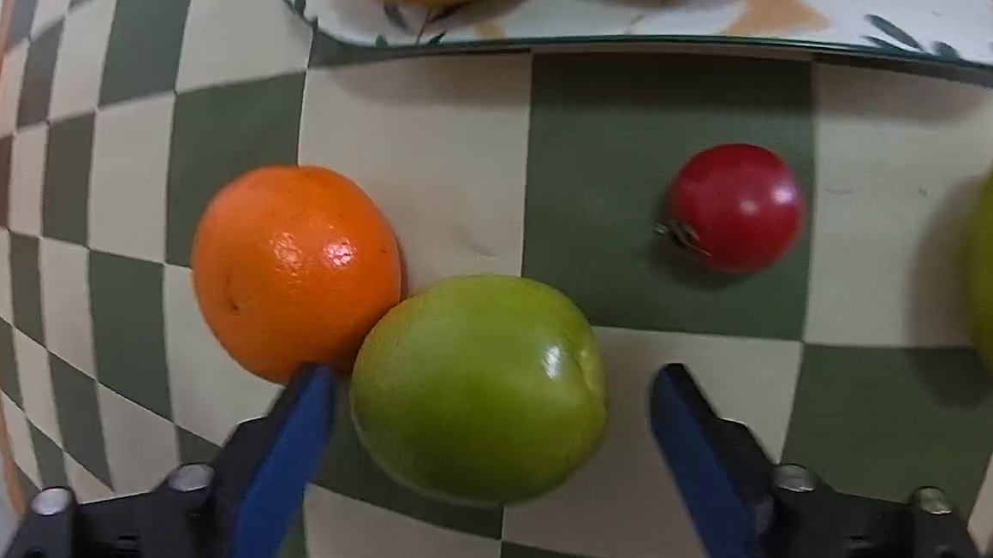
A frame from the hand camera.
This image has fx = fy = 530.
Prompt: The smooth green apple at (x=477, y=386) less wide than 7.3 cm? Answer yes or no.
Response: yes

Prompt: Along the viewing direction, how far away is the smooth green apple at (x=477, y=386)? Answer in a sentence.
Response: I'd say 9.9 cm.

